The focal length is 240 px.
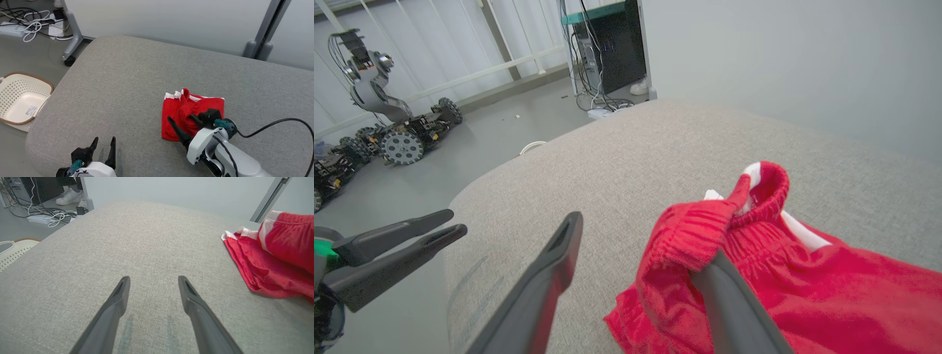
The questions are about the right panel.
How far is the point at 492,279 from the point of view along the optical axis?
0.24 metres

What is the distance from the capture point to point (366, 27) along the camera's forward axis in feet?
4.60

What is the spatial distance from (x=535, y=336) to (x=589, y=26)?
156.0 cm

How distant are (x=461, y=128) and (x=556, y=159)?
6.490ft

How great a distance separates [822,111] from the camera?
0.52m

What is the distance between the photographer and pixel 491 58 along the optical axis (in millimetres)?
1883

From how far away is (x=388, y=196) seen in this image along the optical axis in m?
1.27

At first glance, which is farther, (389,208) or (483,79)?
(483,79)

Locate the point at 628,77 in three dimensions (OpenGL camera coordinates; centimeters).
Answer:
(0.6, 78.8, -161.6)

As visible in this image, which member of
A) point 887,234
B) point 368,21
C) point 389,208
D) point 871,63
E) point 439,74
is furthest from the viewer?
point 439,74

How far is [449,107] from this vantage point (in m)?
1.81

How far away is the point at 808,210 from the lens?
0.20 m

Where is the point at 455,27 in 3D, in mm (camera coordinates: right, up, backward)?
(-1222, 1191, -1671)

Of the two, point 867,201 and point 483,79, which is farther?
point 483,79

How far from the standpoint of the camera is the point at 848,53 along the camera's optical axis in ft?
1.44

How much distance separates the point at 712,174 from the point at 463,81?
88.88 inches

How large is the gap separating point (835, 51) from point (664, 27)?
1.587 ft

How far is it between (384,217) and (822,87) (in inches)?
65.45

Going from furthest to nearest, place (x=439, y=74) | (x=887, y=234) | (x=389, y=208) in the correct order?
(x=439, y=74) > (x=389, y=208) > (x=887, y=234)

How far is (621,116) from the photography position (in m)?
0.49

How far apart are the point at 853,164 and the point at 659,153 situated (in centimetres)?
20.9

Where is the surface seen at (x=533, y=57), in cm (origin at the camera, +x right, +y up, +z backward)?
(-80.1, 117.1, -204.0)

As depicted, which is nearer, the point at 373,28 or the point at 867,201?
the point at 867,201
